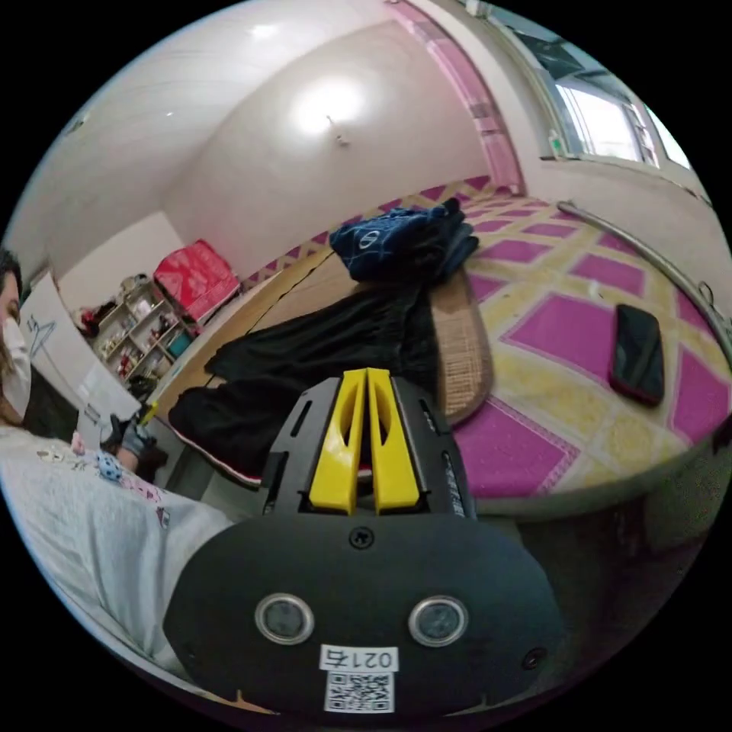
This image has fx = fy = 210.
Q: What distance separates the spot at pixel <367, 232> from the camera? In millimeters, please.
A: ~617 mm.
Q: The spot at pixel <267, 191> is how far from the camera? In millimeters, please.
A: ~1783 mm.
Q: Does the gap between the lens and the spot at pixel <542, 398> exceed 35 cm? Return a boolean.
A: False
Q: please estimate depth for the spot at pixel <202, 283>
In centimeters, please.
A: ~237.2 cm.
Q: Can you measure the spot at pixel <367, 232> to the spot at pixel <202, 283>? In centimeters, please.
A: ~304.9 cm.
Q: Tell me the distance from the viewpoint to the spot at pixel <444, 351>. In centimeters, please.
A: ~36.2 cm.
